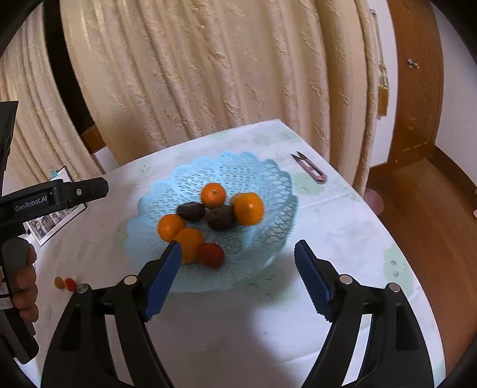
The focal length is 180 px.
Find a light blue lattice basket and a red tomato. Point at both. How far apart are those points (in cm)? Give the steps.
Light blue lattice basket: at (244, 166), depth: about 26.9 cm
Red tomato: at (212, 255), depth: about 19.2 cm
Gap in the image plane: about 11.4 cm
Depth gap = 26.9 - 19.2 = 7.7 cm
Straight-line distance = sqrt(gap in the image plane^2 + depth gap^2) = sqrt(11.4^2 + 7.7^2) = 13.8 cm
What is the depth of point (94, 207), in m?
0.383
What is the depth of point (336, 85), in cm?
57.4
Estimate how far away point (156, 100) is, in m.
0.586
